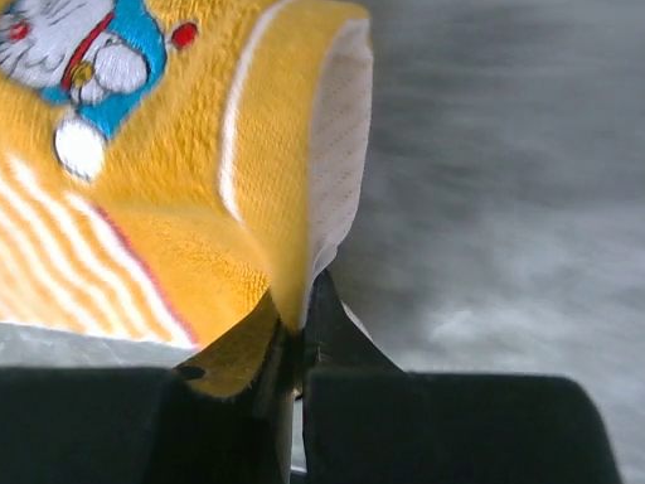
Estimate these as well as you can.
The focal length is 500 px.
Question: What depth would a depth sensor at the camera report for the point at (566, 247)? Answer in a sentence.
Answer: The camera sees the point at (566, 247) at a depth of 6.0 inches.

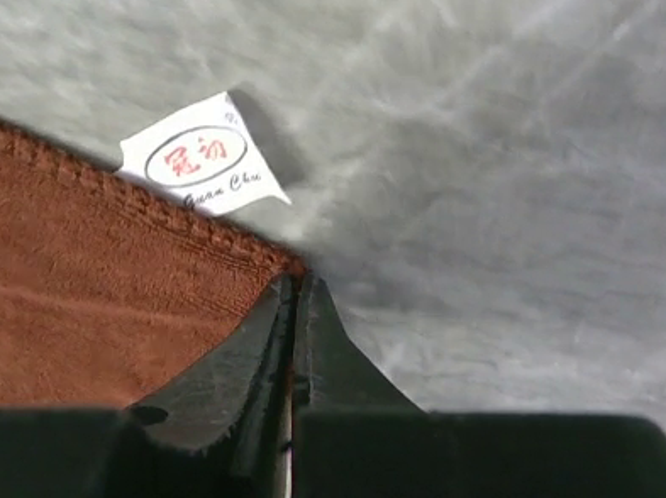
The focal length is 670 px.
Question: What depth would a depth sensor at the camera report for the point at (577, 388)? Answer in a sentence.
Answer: The camera sees the point at (577, 388) at a depth of 6.4 inches.

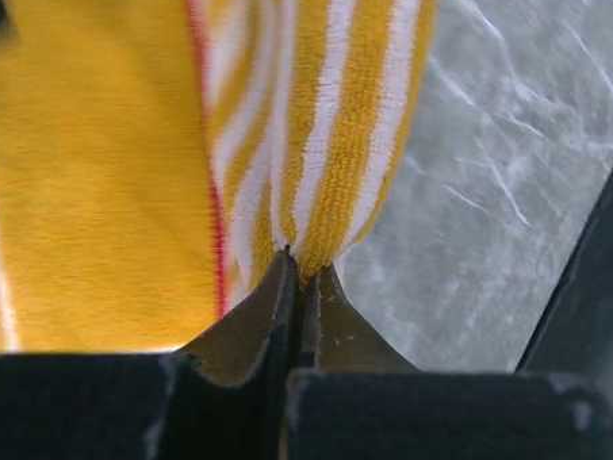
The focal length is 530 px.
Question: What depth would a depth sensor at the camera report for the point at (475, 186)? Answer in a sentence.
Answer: The camera sees the point at (475, 186) at a depth of 9.4 inches.

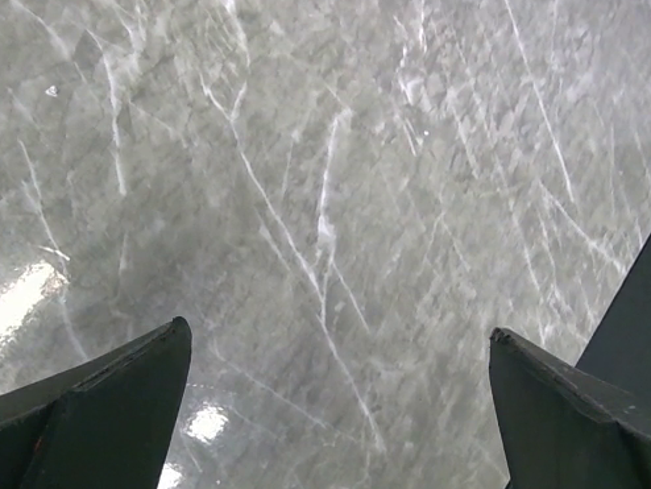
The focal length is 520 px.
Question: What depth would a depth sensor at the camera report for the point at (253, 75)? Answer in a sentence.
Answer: The camera sees the point at (253, 75) at a depth of 14.0 inches.

